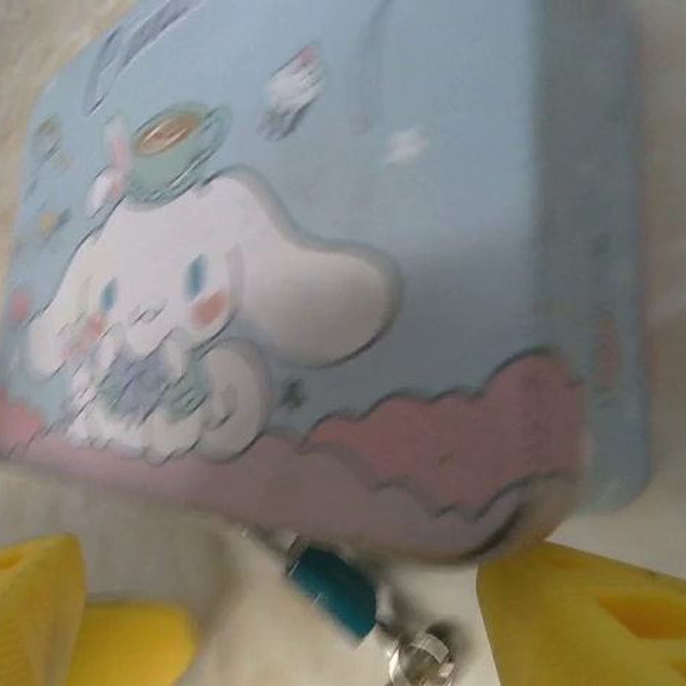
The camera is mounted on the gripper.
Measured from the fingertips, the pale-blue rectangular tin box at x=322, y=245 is five centimetres away.
